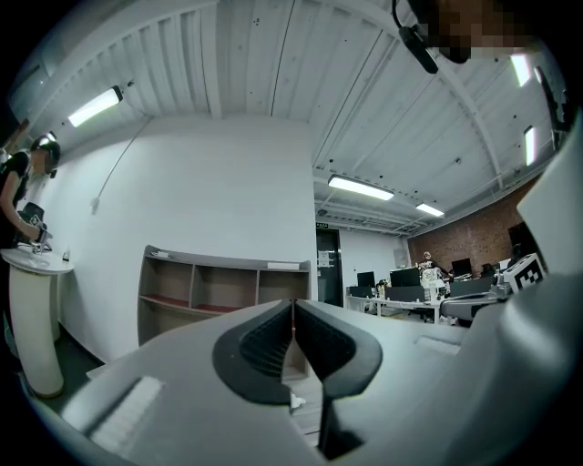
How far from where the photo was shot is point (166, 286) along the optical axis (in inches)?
22.89

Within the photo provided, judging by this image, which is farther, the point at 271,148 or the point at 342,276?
the point at 342,276

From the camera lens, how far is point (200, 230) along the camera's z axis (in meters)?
0.730

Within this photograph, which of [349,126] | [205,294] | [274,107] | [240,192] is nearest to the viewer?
[205,294]

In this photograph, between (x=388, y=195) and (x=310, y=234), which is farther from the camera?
(x=388, y=195)

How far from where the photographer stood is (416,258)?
3698mm

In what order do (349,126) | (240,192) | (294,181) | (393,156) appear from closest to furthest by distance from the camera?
1. (240,192)
2. (294,181)
3. (349,126)
4. (393,156)

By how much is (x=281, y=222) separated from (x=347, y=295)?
334.7cm

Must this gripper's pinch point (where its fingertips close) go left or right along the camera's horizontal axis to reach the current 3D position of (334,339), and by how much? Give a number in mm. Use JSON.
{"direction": "right", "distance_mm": 17}

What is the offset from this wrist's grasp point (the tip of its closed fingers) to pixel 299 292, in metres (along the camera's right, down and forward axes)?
(0.047, 0.287, 0.623)

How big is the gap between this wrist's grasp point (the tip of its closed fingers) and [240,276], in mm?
676

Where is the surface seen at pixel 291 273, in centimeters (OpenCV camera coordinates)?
(0.9, 23.5, 75.9)

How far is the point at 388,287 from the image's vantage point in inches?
80.28

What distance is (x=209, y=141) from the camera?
96.6 cm

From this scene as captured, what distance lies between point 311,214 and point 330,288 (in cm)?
308.6

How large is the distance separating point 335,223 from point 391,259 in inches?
96.17

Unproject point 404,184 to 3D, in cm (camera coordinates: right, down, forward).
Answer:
(225.5, -93.9, 213.5)

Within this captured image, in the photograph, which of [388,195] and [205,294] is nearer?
[205,294]

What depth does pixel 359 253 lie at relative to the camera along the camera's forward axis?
3748mm

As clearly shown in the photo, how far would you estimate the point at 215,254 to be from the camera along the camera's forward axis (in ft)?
2.319

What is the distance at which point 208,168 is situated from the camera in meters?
0.874

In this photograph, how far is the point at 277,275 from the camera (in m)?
0.740

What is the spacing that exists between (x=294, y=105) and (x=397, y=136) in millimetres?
1384

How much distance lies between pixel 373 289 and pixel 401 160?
2469mm

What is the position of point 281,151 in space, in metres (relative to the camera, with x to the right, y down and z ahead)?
(-0.071, -0.689, 1.069)

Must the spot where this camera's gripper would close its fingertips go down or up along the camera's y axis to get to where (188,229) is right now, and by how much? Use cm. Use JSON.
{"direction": "up", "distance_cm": 6.8}

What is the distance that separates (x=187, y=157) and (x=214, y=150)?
232mm
